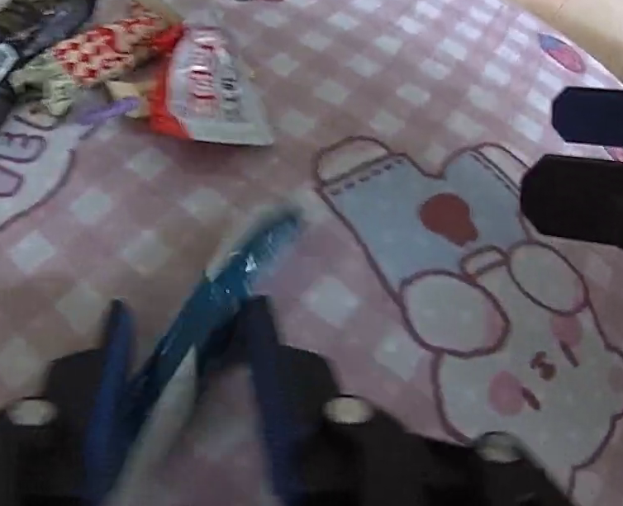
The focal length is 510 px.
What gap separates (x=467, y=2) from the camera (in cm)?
24.9

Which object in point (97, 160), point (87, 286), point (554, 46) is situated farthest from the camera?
point (554, 46)

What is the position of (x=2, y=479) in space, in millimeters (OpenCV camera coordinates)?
(-41, 34, 58)

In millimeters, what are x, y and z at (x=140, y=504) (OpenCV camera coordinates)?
(-36, 60, 104)

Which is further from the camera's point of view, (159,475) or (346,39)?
(346,39)

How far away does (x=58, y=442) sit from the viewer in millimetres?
71

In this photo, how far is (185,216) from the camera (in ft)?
0.493

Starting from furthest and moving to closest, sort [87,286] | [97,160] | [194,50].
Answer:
[194,50] > [97,160] > [87,286]

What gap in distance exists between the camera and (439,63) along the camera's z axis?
211mm

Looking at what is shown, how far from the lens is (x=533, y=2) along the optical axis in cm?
183.0

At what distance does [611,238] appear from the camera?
0.091 metres

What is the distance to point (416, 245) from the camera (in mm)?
157

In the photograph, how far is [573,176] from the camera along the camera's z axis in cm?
9.6

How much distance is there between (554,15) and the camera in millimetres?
1803

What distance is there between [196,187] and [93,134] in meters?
0.044

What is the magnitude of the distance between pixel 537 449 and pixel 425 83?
0.477 feet

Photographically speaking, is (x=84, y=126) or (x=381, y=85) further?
(x=381, y=85)

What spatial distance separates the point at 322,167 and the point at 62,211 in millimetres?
85

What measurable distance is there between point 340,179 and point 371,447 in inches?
4.13

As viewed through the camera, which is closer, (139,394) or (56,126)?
(139,394)

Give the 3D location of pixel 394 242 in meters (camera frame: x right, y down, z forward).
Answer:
(0.026, -0.003, 0.157)

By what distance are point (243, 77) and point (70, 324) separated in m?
0.111

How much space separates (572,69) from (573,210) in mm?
181
